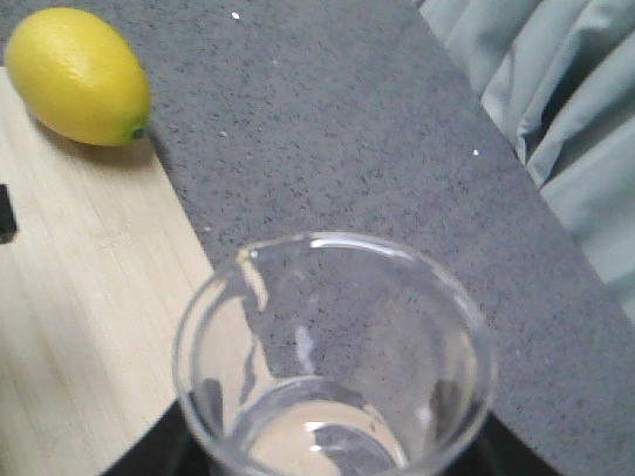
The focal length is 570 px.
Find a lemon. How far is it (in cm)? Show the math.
Position in the image: (76, 75)
Endpoints: (30, 112), (129, 46)
Size in pixels = sqrt((129 - 30)^2 + (112 - 46)^2) = 119 px
Actual size ≈ 6.4 cm
Distance from the camera = focal length * actual size / size in pixels = 570 * 6.4 / 119 = 30.7 cm
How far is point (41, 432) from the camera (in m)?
0.275
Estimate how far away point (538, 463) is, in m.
0.084
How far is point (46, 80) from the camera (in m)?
0.300
